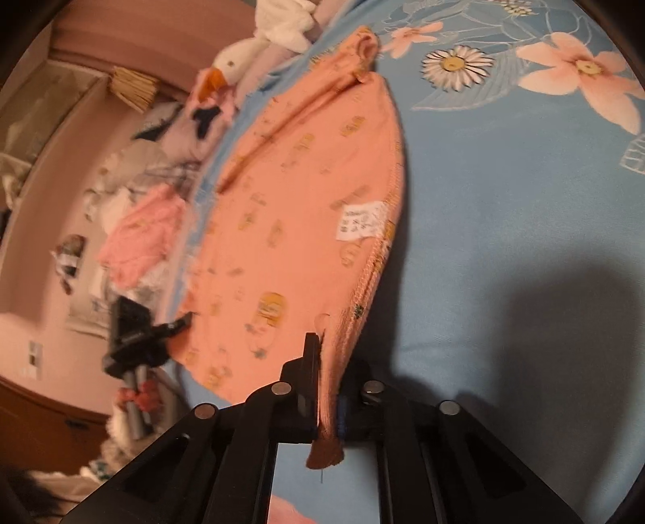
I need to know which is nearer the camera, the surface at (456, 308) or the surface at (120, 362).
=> The surface at (456, 308).
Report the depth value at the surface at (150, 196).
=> Approximately 77.0 centimeters.
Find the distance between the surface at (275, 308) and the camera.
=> Approximately 15.8 centimeters.
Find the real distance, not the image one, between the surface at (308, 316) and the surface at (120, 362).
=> Approximately 31.4 centimeters.
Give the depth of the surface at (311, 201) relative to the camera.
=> Approximately 16.3 centimeters.
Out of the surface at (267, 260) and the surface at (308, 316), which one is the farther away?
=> The surface at (267, 260).
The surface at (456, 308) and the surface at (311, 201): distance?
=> Approximately 11.9 centimeters.
